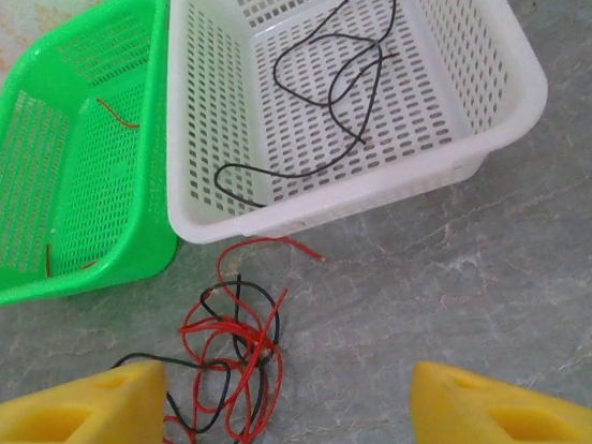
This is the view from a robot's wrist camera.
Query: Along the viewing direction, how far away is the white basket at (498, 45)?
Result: Approx. 26.8 cm
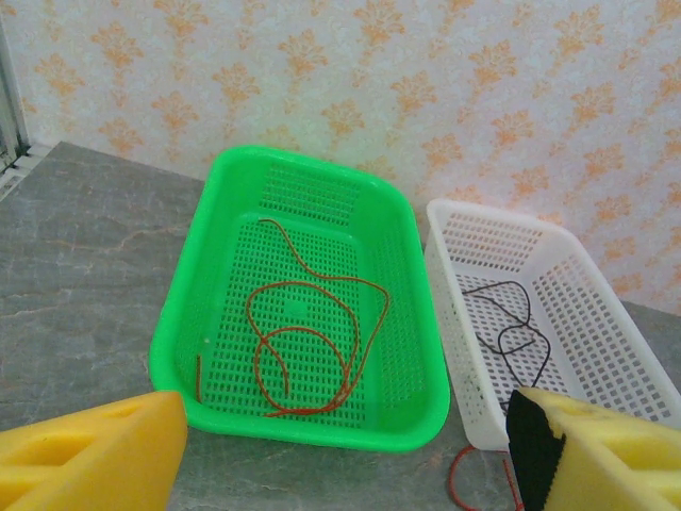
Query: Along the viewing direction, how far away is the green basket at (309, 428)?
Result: Approx. 32.5 cm
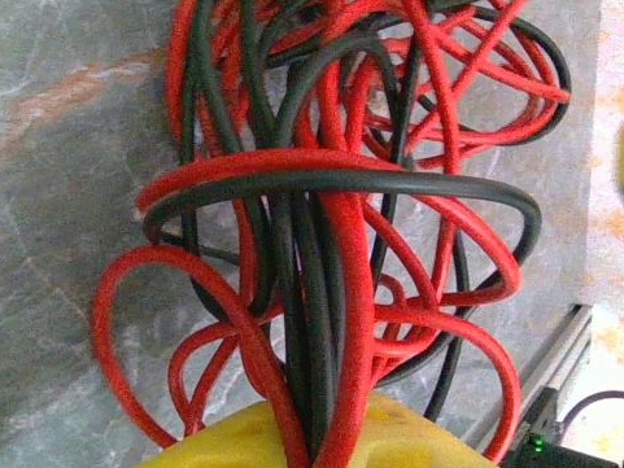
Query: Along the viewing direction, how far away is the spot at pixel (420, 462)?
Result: Approx. 6.9 cm
